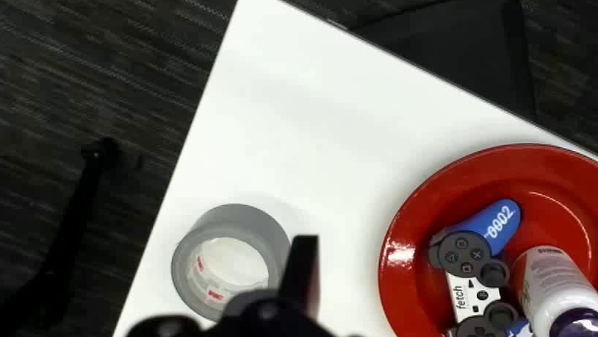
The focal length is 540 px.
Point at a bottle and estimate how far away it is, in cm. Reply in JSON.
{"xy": [566, 310], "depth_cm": 44.9}
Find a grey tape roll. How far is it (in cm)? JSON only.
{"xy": [236, 221], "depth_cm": 48.9}
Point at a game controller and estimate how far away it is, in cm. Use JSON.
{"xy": [465, 247], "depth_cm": 48.4}
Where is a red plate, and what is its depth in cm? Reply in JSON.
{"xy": [582, 213], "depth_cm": 51.9}
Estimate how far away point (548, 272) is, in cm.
48.8
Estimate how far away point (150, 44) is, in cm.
121.6
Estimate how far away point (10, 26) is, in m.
1.20
